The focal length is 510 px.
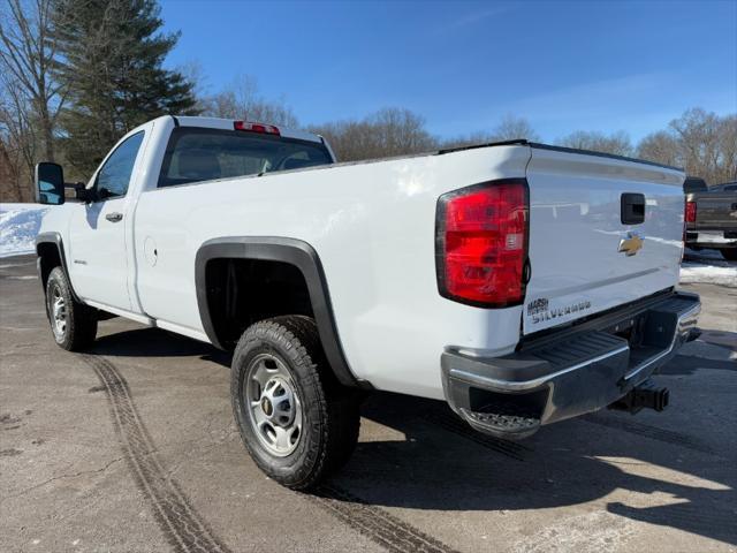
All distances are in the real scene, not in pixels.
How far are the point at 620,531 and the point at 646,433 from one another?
1.23m

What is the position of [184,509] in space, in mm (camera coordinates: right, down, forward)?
(-907, 1152, 2537)

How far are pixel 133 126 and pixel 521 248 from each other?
99.4ft

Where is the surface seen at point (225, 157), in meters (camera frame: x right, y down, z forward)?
(-1.20, -1.00, 4.29)

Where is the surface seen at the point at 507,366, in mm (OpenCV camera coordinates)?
(496, 323, 1836)

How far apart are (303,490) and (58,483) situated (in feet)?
4.49

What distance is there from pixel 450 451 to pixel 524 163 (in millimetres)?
1909

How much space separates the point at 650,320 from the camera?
115 inches

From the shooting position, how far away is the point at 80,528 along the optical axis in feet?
7.87

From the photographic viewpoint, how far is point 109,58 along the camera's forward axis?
27031 mm

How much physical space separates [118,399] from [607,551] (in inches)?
137

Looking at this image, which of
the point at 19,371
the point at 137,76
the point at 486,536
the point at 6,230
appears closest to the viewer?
the point at 486,536

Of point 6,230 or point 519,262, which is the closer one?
point 519,262

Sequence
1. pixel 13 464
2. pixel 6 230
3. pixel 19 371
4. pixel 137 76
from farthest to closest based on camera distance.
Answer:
1. pixel 137 76
2. pixel 6 230
3. pixel 19 371
4. pixel 13 464

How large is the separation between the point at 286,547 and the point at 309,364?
795mm

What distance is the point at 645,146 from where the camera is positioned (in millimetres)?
58250

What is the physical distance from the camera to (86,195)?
14.1ft

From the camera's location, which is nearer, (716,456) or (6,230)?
(716,456)

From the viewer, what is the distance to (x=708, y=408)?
147 inches

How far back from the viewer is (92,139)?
28109 mm

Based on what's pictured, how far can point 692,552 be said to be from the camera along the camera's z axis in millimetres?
2174

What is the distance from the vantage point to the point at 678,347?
3014mm
